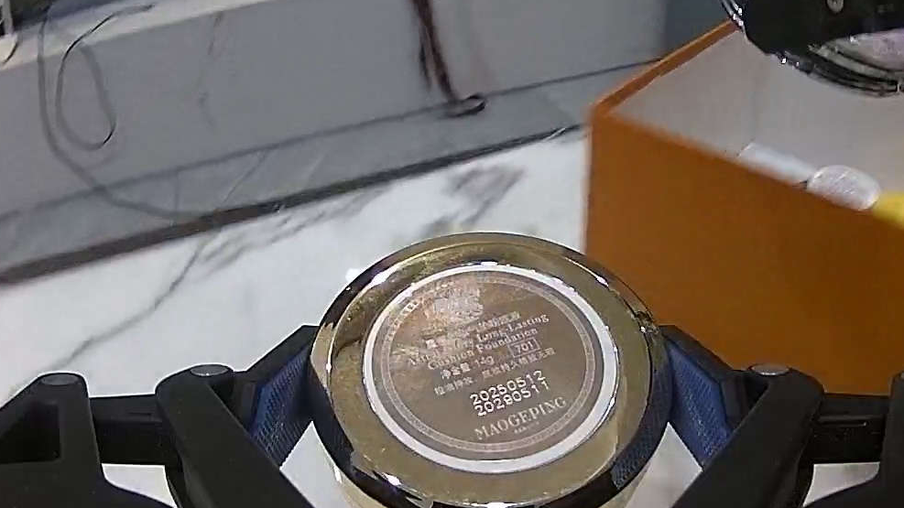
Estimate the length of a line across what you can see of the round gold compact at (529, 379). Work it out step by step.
True size ≈ 6.7 cm
Opposite edges: (314, 374), (670, 383)
Size in the image = sqrt((670 - 314)^2 + (383 - 374)^2) = 356 px
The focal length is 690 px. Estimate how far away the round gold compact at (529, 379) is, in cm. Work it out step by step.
Depth = focal length * true size / size in the image = 690 * 6.7 / 356 = 13.0 cm
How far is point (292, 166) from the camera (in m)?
1.255
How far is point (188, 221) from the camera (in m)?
1.119
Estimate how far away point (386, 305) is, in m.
0.134
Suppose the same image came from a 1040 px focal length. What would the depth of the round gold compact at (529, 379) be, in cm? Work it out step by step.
Depth = focal length * true size / size in the image = 1040 * 6.7 / 356 = 19.6 cm
